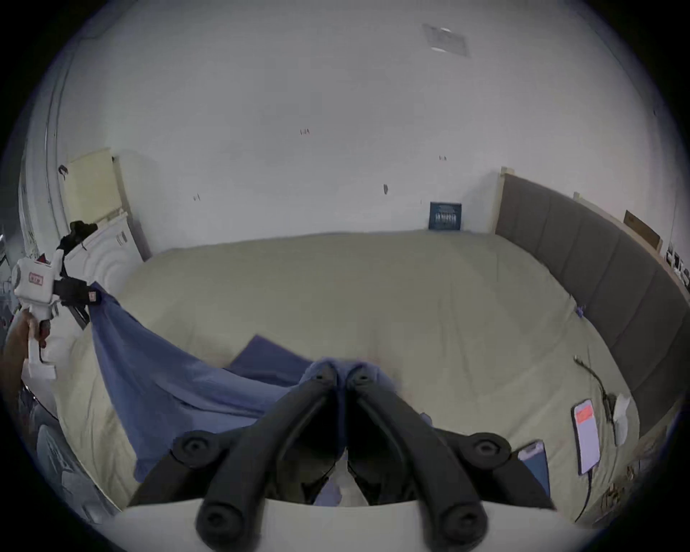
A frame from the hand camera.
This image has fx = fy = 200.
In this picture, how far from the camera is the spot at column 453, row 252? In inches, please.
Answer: Roughly 27.2 in.
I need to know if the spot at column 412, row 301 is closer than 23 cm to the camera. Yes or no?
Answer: No.
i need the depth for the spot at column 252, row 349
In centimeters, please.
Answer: Roughly 39.8 cm.
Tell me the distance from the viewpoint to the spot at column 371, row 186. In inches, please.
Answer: Roughly 33.6 in.
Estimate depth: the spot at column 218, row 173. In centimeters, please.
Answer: Roughly 79.9 cm.
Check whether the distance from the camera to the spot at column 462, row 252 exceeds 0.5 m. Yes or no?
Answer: Yes.
